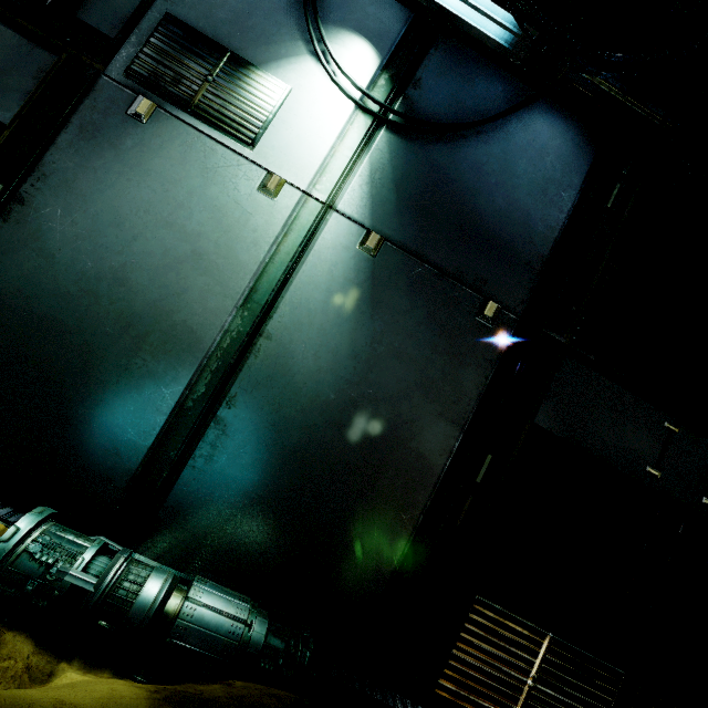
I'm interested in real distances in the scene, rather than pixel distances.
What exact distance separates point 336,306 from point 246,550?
67.3 inches

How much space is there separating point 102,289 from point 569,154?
3.55 m

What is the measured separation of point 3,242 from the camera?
2252 mm

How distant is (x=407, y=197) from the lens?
8.52ft

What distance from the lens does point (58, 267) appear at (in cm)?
228

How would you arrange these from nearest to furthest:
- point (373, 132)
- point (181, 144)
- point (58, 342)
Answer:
point (58, 342), point (181, 144), point (373, 132)

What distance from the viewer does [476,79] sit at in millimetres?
2734

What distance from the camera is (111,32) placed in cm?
243

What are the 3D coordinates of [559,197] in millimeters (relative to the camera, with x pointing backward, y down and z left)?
(-2744, -1213, -1591)

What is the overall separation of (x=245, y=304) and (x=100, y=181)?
1.24 meters

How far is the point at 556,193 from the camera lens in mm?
2746

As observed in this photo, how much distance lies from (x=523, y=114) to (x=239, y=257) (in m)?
2.45

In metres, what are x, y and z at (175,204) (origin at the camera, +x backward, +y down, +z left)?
(-2.40, -1.01, 1.21)

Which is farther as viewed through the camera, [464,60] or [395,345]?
[464,60]

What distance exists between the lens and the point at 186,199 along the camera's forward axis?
241 centimetres

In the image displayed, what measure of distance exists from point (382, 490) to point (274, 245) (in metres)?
1.85

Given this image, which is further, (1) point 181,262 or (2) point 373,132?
(2) point 373,132

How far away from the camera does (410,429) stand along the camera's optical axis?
2.47 metres

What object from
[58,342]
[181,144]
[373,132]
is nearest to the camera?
[58,342]

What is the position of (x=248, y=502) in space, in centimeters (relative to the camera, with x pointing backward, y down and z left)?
(-231, 97, 69)

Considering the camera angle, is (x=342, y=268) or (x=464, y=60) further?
(x=464, y=60)

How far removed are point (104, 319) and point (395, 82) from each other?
2666 millimetres

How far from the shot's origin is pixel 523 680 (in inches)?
102
